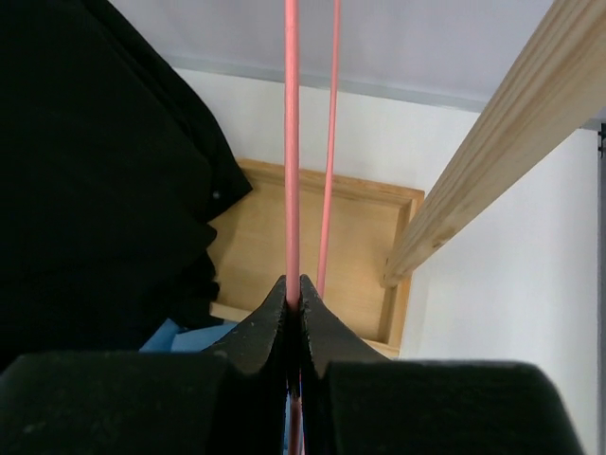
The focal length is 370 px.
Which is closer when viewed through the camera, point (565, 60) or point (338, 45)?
point (565, 60)

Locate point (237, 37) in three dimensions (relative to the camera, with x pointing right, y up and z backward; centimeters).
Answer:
(-11.3, 33.3, -63.5)

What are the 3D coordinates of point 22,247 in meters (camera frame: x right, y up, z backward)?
(-0.221, -0.013, -0.288)

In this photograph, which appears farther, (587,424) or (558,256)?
(558,256)

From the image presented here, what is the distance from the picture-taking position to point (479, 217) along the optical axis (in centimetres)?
57.2

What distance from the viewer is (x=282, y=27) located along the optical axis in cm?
59.0

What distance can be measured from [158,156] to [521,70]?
1.165 feet

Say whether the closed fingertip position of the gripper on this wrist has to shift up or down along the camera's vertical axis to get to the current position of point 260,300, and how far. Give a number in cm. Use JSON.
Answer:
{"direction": "down", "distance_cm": 8.4}

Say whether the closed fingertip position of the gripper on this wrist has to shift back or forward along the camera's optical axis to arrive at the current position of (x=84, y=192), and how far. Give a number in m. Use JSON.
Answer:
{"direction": "forward", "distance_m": 0.178}

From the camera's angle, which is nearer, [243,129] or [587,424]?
[587,424]

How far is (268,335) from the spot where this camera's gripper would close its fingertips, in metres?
0.06

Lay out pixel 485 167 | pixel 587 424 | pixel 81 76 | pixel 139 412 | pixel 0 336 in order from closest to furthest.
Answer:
pixel 139 412
pixel 485 167
pixel 0 336
pixel 81 76
pixel 587 424

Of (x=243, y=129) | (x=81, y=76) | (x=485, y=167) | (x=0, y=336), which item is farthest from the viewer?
(x=243, y=129)

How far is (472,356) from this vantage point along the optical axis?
20.10 inches

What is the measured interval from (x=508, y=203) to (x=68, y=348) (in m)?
0.61

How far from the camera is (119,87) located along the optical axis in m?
0.38

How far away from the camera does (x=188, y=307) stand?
1.639ft

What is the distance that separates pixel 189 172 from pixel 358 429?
0.46 metres

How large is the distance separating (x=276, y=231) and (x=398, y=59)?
344 millimetres

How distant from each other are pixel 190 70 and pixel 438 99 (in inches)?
18.06

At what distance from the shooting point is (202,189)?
488 mm

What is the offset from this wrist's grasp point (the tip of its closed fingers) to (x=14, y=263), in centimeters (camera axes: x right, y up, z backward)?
(-22.1, -0.5, -13.7)

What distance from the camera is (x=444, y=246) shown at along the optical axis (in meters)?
0.56

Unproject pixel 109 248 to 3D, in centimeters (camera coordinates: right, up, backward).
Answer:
(-18.8, -1.8, -35.8)

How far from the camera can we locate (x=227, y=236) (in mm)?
583

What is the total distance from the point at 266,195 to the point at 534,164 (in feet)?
1.53

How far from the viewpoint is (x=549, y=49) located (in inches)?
5.23
